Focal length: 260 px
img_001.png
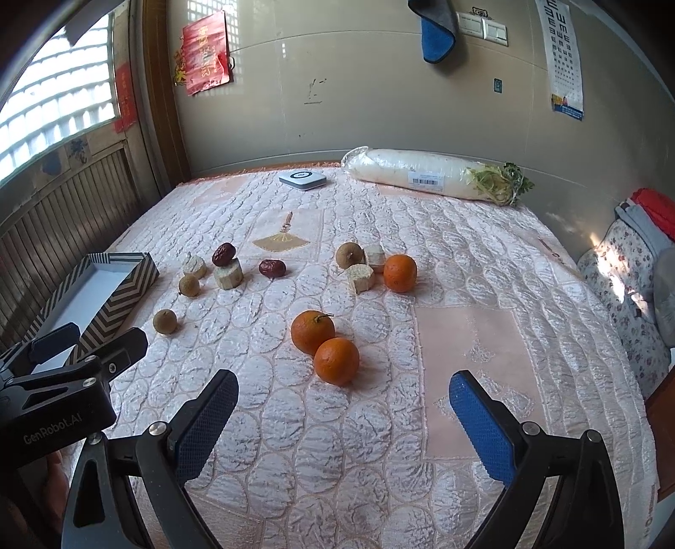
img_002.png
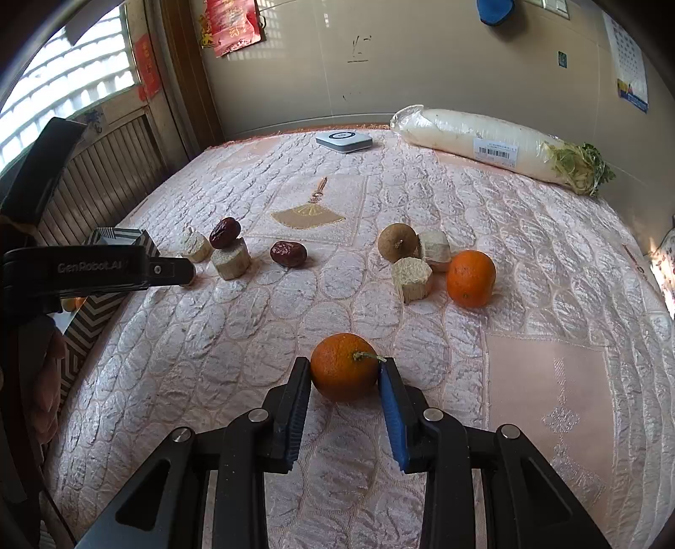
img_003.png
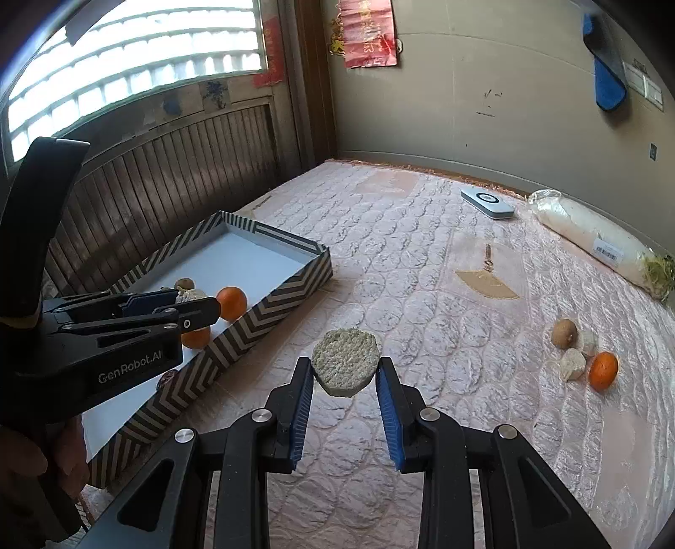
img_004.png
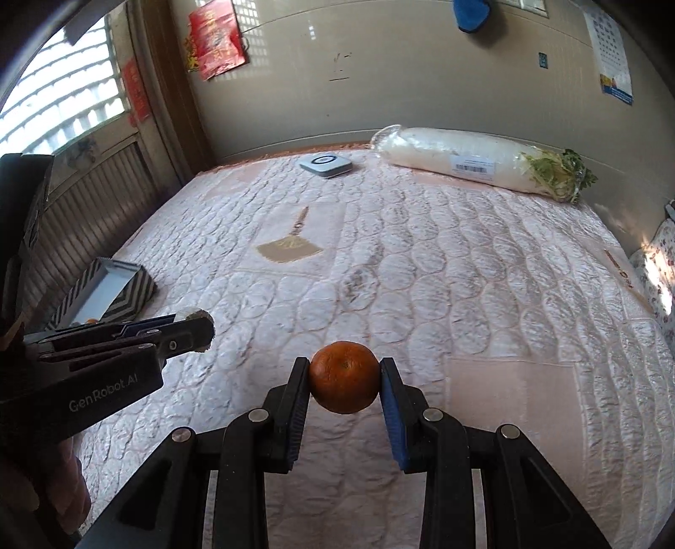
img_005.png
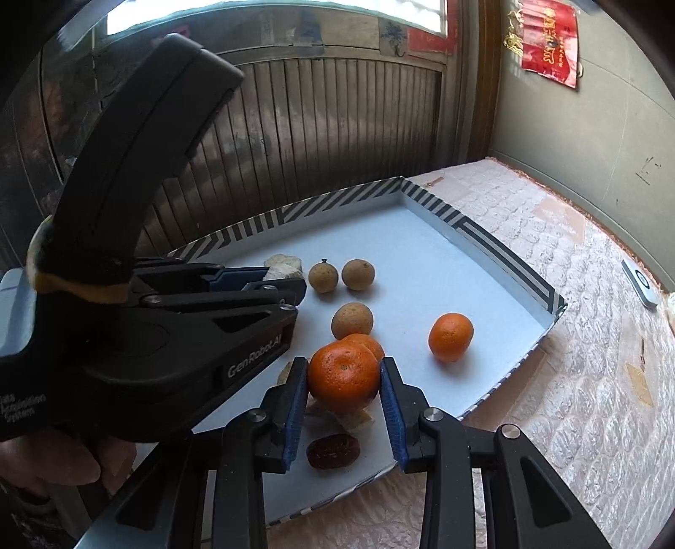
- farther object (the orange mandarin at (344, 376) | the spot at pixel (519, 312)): the spot at pixel (519, 312)
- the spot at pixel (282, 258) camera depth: 20.8 cm
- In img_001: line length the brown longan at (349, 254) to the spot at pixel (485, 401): 19.4 cm
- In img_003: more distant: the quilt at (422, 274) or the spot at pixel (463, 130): the spot at pixel (463, 130)
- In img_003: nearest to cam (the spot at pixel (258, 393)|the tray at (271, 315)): the spot at pixel (258, 393)
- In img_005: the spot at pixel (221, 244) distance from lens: 22.0 cm
